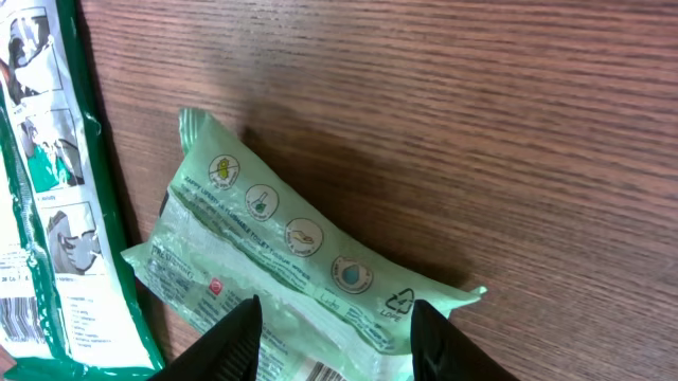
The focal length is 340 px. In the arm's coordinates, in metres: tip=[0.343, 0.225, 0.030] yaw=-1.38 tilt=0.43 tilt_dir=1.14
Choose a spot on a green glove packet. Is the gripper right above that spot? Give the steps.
Green glove packet: pixel (244, 242)
Going straight down, the gripper lands at: (354, 288)
Gap right in the picture: about -0.038 m
Gap up in the picture: about 0.012 m
Picture right, in the arm's axes = (cos(yaw), sin(yaw)) = (cos(-1.38), sin(-1.38)) = (0.190, -0.982)
Picture up, in the arm's axes = (-sin(yaw), cos(yaw)) = (0.982, 0.190)
Move = gap right * picture right + gap up * picture up = -0.038 * (0.190, -0.982) + 0.012 * (0.982, 0.190) = (0.005, 0.040) m
New position = tip + move = (0.343, 0.225) + (0.005, 0.040) = (0.348, 0.265) m
Length of the move = sqrt(0.005^2 + 0.040^2) = 0.040 m
Lined up (within 0.02 m)? 0.040 >= 0.02, so no
